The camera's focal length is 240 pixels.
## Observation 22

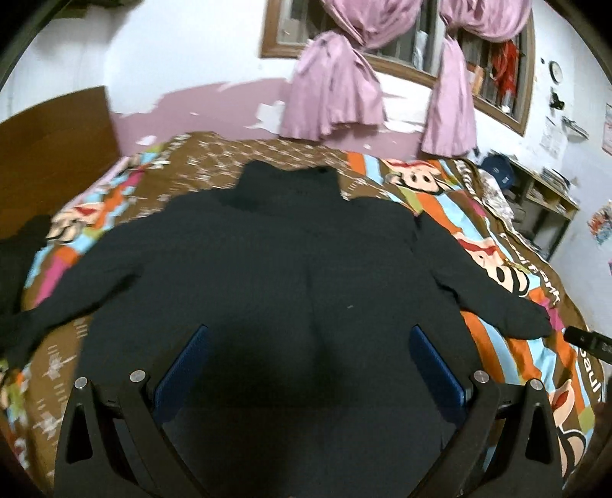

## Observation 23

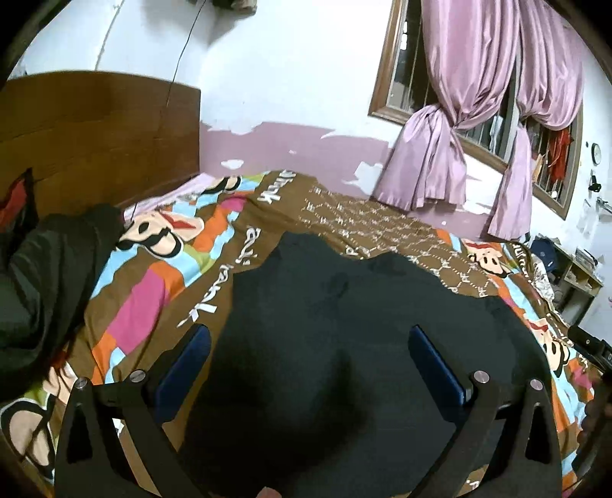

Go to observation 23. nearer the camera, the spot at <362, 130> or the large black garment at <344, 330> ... large black garment at <344, 330>
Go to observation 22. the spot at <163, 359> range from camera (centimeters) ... 7
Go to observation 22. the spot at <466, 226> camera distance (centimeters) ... 67
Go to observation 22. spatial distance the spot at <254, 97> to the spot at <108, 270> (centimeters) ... 104
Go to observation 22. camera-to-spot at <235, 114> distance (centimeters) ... 96
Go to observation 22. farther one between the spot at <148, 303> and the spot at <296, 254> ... spot at <296, 254>
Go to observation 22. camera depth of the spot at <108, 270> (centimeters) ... 25
